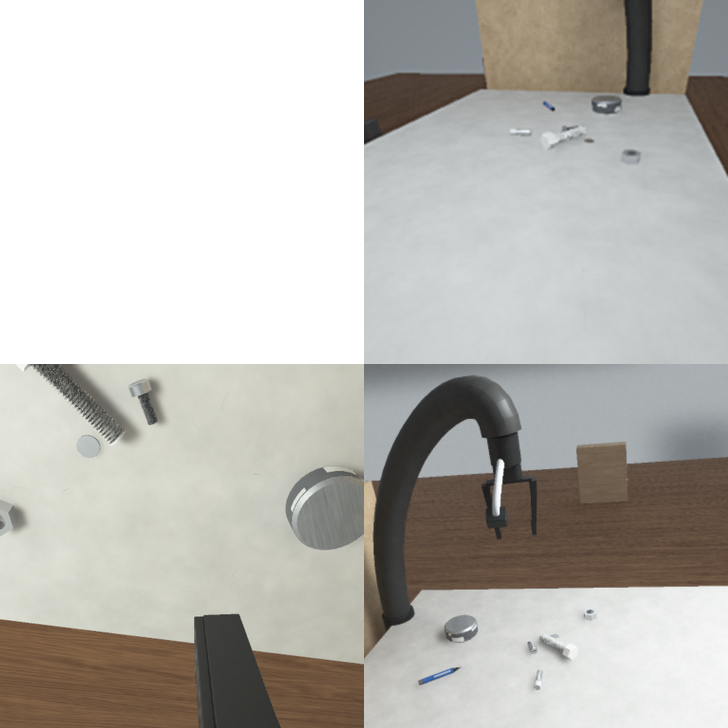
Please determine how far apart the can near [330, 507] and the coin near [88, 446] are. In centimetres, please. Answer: ~24.4 cm
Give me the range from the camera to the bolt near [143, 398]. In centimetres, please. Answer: ~34.3 cm
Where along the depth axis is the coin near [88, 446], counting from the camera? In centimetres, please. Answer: ~37.7 cm
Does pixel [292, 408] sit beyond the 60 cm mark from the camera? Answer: No
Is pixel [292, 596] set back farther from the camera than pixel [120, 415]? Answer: Yes
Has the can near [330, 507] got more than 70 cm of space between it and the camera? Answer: No
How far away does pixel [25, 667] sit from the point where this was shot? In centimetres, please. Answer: ~150.4 cm
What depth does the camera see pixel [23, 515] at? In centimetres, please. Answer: ~42.0 cm
